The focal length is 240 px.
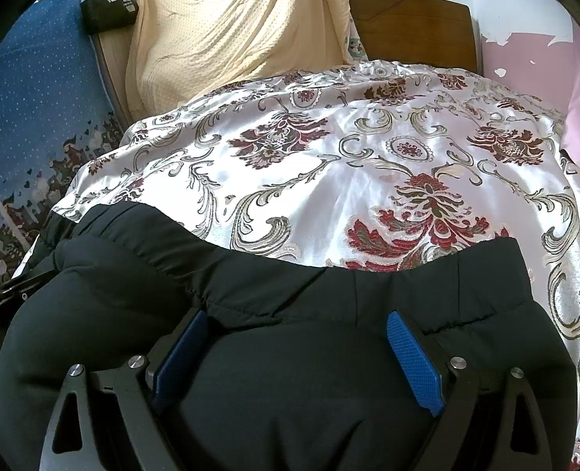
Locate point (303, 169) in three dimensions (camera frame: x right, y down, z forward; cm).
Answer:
(1.6, -7.5, 26.7)

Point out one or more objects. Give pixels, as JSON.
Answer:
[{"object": "dark bag", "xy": [110, 10]}, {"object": "blue patterned curtain", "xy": [32, 119]}]

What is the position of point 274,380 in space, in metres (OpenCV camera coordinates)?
(-0.006, 0.053, 0.078)

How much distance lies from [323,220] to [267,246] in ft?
0.17

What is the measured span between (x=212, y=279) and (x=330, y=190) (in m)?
0.14

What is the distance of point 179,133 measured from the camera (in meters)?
0.40

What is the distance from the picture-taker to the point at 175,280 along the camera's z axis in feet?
0.41

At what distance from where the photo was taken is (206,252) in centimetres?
14.1

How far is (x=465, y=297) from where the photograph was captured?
0.336 ft

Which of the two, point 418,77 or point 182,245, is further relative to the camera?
point 418,77

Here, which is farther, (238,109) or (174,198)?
(238,109)

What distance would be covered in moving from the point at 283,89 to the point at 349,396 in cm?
85.8

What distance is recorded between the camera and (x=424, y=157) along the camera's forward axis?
249mm

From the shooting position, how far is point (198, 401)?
0.211ft

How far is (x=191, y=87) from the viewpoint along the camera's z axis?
2.778 feet

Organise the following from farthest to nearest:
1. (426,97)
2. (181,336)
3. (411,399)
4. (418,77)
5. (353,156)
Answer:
(418,77) > (426,97) > (353,156) > (181,336) > (411,399)

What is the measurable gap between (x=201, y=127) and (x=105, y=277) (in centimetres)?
40.0

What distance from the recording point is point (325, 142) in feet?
1.02
